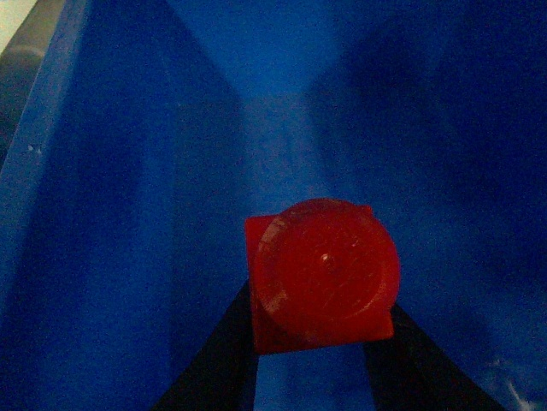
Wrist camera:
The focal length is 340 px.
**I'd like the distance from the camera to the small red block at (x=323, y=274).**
0.068 meters.

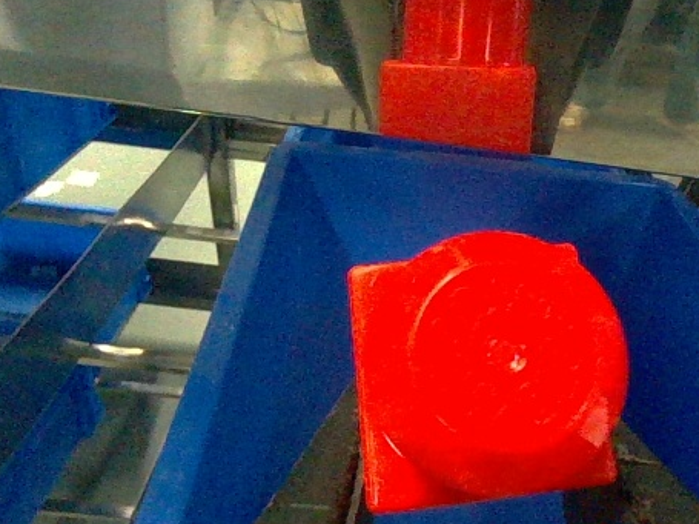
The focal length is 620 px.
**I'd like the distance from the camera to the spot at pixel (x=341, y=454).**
0.072 meters.

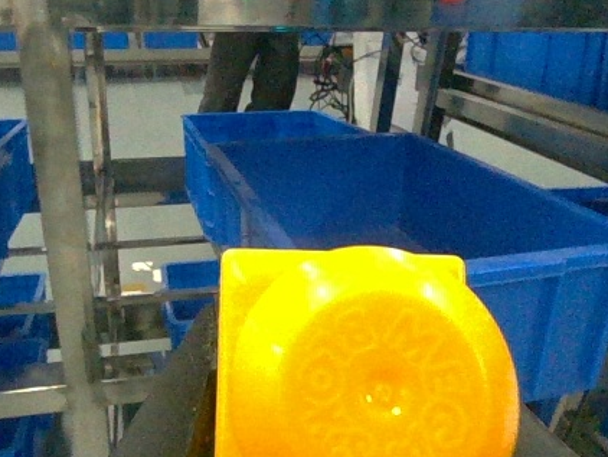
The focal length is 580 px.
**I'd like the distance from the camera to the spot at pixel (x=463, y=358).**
0.066 meters.

